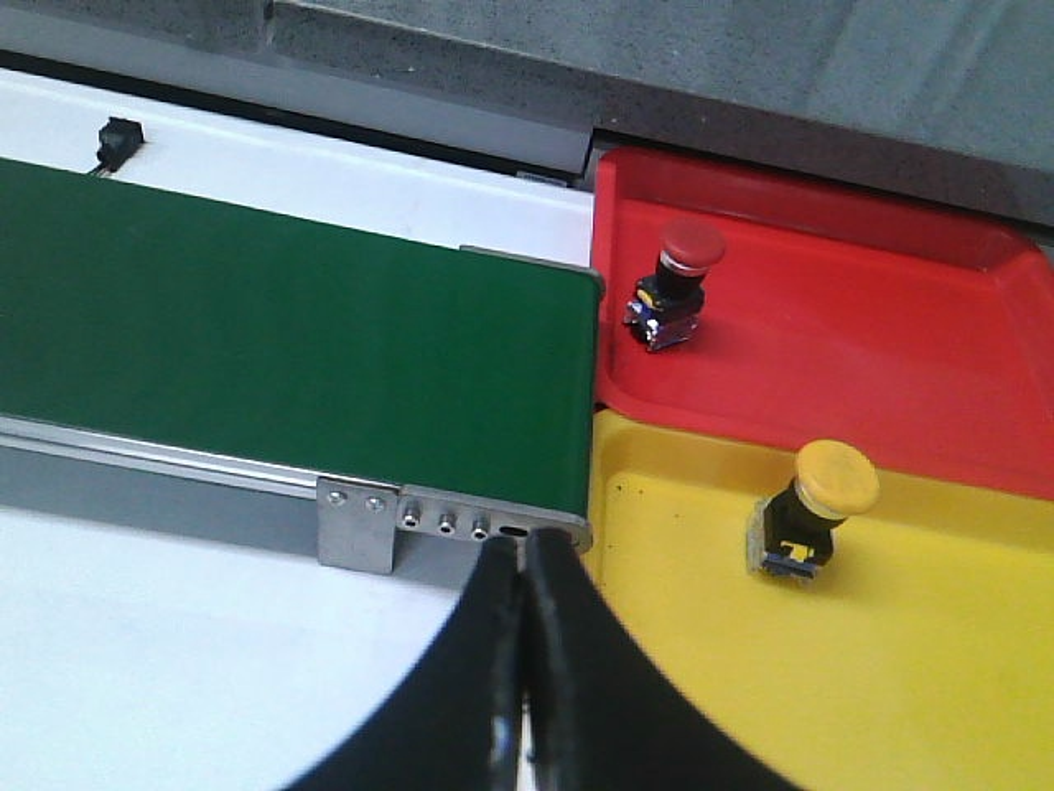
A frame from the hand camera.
> Could you estimate the x, y, z coordinates of the yellow button relative to the camera? I'd like them in millimetres, and the axes are x right, y down, z forward.
137, 45, 356
